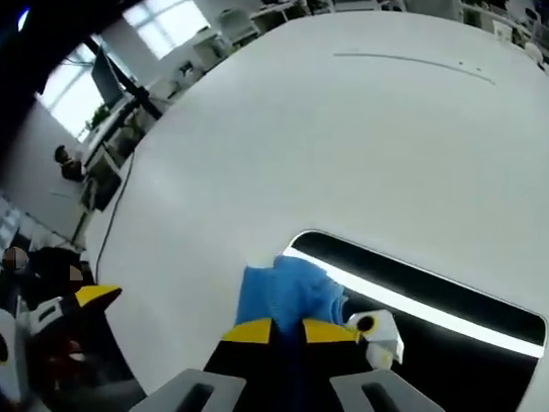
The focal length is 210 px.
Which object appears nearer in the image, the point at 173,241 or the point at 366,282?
the point at 366,282

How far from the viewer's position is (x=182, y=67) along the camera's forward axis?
370.8 cm

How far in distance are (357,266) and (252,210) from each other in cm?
10.8

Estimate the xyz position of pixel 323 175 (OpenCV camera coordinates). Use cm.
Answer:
(4.4, -2.8, 18.6)

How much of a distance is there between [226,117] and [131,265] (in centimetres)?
27.1

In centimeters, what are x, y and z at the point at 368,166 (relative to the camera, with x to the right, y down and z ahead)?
(8.2, -3.6, 17.3)

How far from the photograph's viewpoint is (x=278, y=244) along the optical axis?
169mm

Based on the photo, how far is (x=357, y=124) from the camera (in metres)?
0.205

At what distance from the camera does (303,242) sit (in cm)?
15.3

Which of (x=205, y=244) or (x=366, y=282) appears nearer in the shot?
(x=366, y=282)

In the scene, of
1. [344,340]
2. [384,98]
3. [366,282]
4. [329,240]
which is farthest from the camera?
[384,98]

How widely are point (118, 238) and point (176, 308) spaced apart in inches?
8.58

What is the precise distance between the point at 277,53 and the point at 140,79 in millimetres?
4667

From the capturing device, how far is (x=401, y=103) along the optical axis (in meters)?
0.198

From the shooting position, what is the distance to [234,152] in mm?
260

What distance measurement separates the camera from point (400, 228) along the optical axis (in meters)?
0.135

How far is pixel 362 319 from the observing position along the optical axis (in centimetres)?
10.6
